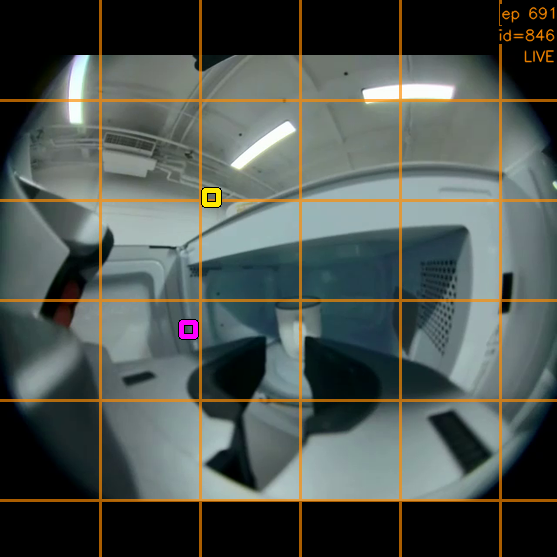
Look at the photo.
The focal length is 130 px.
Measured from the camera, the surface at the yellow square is 2883 millimetres away.
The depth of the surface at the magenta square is 170 millimetres.
